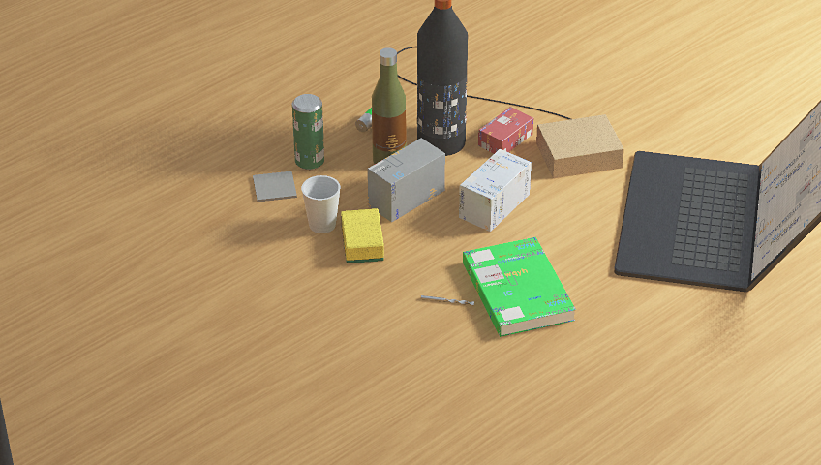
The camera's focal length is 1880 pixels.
Tell me the distance from the camera to the box at (x=579, y=146).
A: 18.69m
B: 5.91m
C: 10.51m
D: 3.33m
D

What's the length of the vector from the bottle at (x=387, y=108) to the box at (x=579, y=146)?
A: 0.17m
B: 0.74m
C: 0.08m
D: 0.35m
D

Find the depth of pixel (x=431, y=341).
A: 3.01m
B: 12.14m
C: 6.04m
D: 1.50m
A

the depth at the bottle at (x=387, y=108)?
A: 5.74m
B: 3.26m
B

What's the camera's distance to pixel (x=415, y=151)?
A: 5.26m
B: 13.79m
C: 8.52m
D: 3.25m
D

